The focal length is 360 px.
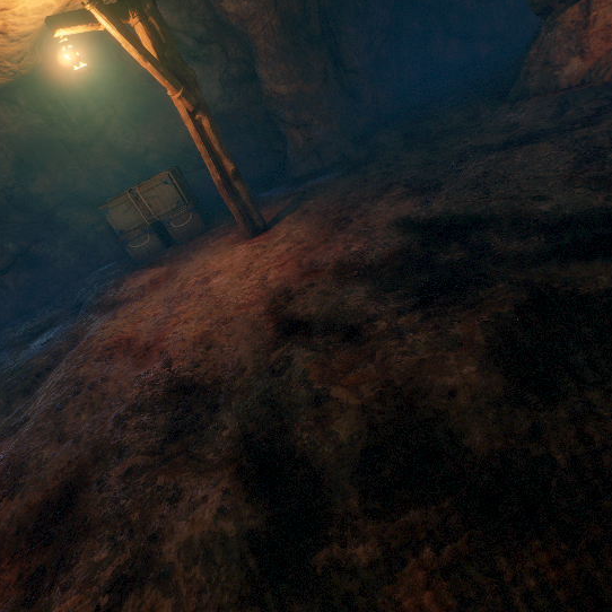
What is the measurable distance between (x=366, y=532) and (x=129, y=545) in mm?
1776

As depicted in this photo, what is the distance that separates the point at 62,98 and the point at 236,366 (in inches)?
442

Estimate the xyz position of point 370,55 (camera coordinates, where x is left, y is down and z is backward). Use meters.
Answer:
(-2.33, -9.00, -13.25)

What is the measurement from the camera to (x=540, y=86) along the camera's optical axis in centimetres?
716

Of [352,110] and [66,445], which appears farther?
[352,110]

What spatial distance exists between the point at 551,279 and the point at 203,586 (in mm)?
3546

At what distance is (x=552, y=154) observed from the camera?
16.4 feet

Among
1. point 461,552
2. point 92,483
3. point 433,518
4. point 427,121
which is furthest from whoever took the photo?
point 427,121

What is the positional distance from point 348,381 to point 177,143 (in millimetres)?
11802

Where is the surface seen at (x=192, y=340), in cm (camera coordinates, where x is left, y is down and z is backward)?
(154, 47, -485)

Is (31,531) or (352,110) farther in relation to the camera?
(352,110)

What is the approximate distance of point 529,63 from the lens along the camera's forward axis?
723 centimetres

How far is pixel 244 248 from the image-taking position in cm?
706

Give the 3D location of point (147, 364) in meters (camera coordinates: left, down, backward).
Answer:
(2.12, 0.78, -4.79)

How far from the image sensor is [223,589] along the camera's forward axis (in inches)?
82.8

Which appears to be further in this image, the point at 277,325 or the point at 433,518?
the point at 277,325

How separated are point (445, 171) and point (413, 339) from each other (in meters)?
4.28

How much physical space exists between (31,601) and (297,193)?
8434 millimetres

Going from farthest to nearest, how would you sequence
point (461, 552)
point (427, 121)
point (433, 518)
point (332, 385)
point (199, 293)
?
point (427, 121)
point (199, 293)
point (332, 385)
point (433, 518)
point (461, 552)

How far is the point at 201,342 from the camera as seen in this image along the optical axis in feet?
15.5

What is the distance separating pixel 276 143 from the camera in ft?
38.9

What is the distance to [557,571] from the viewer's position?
1.62m

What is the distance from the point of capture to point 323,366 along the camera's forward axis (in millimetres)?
3310
